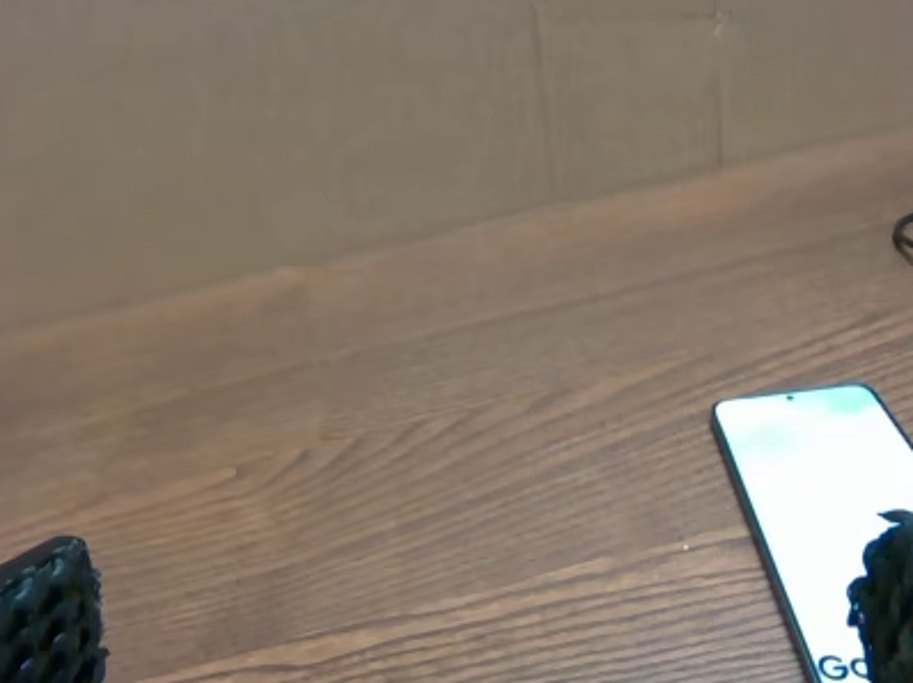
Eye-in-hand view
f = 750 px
How far away along the pointing direction is the phone from the gripper fingertips? Roughly is fine. Answer: About 187 millimeters
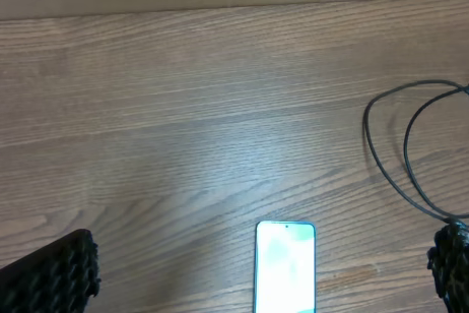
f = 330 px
How far away along the pointing direction is the phone from the gripper fingertips? Roughly is fine. Answer: About 236 millimeters
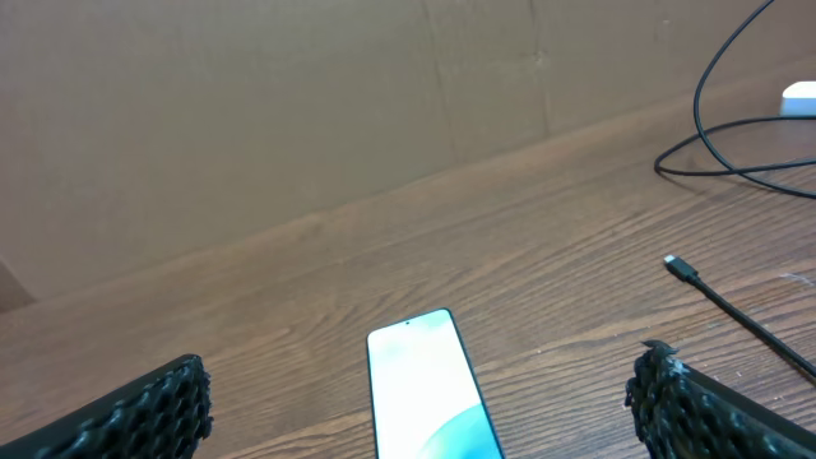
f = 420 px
How far away along the pointing direction is the phone from the gripper fingertips? Roughly is fine. Answer: About 121 millimeters
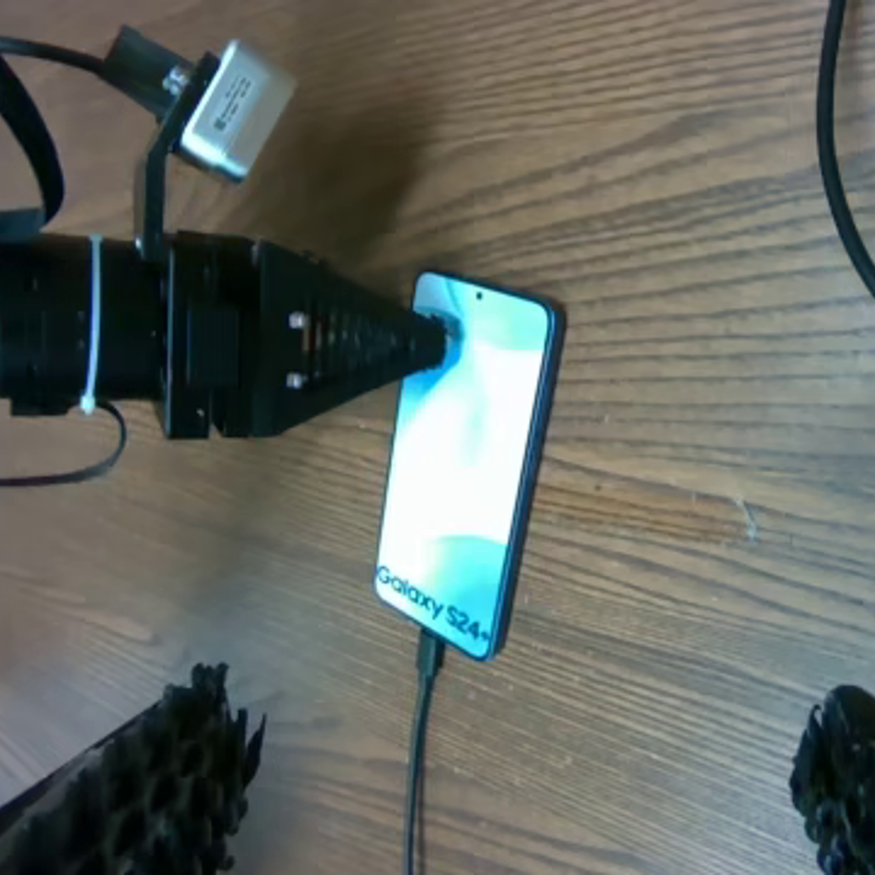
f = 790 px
How far away along the pointing direction is the phone from the gripper fingertips? Roughly is fine. Answer: About 234 millimeters
